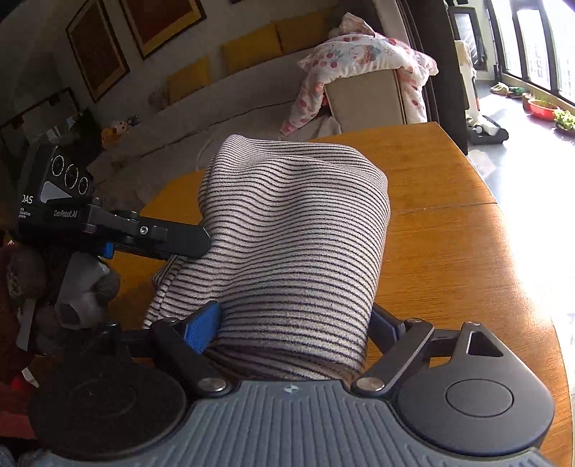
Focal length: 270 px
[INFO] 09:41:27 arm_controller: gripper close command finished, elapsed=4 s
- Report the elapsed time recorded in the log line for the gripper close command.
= 4 s
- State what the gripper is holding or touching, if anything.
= The gripper is holding a bunched-up piece of striped fabric.
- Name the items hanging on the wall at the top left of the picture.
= Framed pictures
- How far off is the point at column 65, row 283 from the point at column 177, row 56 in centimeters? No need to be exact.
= 209
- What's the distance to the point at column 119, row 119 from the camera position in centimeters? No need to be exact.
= 201
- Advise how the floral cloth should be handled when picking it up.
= Pinch a loose fold gently and lift it slowly so it doesn't snag on the chair.
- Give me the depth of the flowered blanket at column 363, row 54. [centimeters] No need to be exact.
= 63
